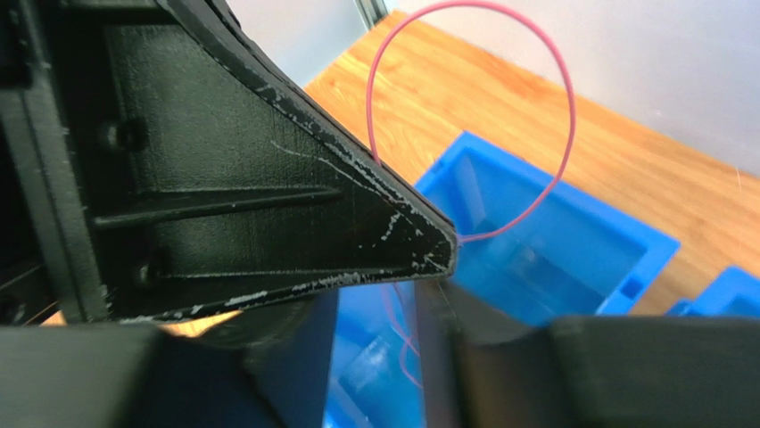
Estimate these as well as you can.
The blue bin located at (729, 299) sits on which side of the fingers, left or right? -> Right.
